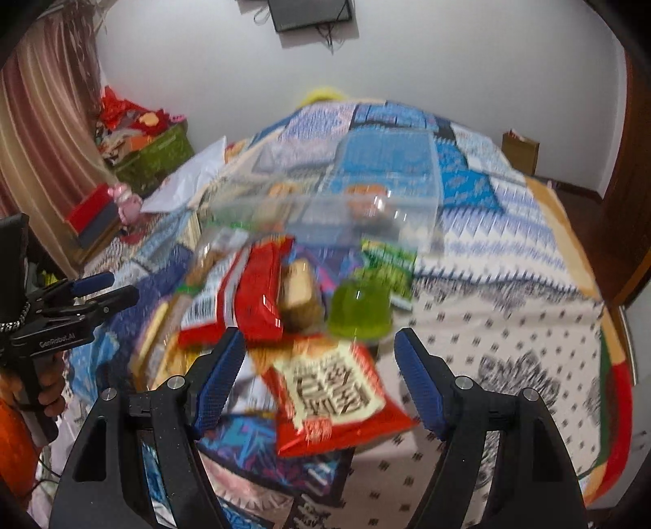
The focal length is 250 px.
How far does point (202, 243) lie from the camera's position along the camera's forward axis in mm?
263

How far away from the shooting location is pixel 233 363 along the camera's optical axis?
0.301 feet

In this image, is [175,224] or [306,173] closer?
[306,173]

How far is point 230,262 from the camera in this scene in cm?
20.7

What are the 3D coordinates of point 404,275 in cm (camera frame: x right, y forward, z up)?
(7.2, 20.2, -0.4)

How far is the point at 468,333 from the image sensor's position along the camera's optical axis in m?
0.17

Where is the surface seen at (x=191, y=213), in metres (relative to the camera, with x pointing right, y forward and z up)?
(-0.239, 0.427, 0.107)

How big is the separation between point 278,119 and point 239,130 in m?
0.29

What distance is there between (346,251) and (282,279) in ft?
0.29

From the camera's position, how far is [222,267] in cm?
20.3

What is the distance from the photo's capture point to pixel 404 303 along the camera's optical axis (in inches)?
7.53

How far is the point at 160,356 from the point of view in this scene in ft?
0.58

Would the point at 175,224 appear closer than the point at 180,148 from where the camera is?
Yes

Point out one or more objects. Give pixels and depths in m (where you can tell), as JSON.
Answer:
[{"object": "long red packet", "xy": [261, 293], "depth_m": 0.164}, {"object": "brown paper bag", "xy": [521, 153]}, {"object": "green jelly cup", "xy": [360, 311], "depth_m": 0.170}, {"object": "clear plastic box", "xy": [358, 195]}, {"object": "curtain", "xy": [37, 143]}]

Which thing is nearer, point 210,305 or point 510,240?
point 210,305

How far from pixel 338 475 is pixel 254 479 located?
0.186 ft

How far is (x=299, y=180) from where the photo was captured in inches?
15.61

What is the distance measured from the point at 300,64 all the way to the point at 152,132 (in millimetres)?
1001
